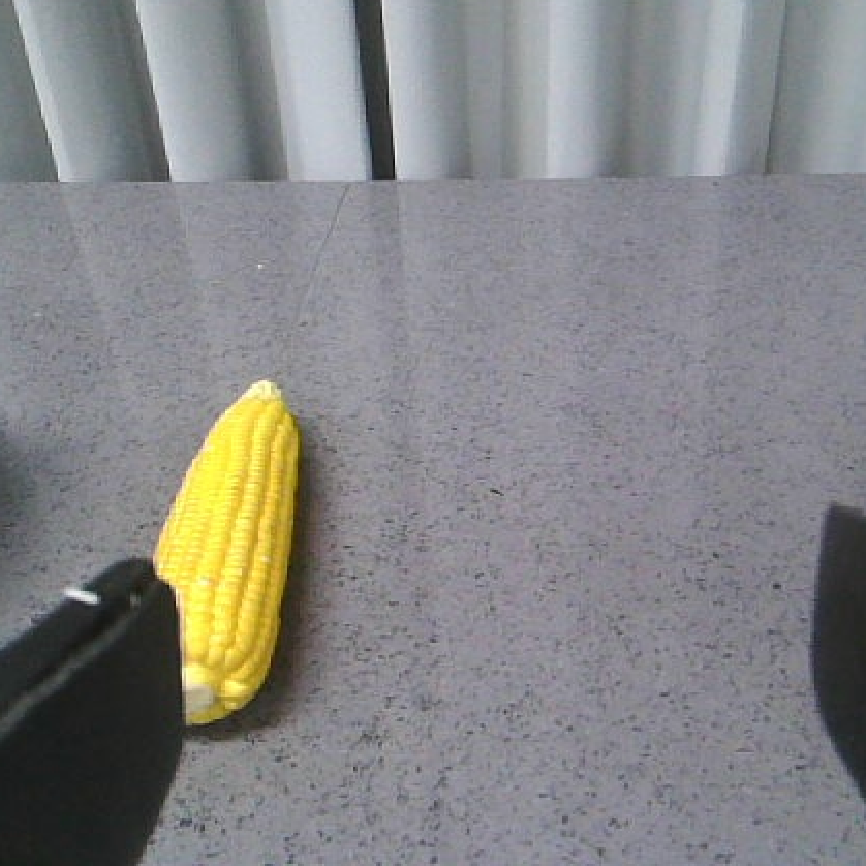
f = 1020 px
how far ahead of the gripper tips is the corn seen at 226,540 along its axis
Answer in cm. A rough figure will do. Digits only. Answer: 22
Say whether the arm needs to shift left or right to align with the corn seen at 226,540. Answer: left
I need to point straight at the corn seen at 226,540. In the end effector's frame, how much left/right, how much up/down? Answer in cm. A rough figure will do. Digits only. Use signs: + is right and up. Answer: (-10, -13)
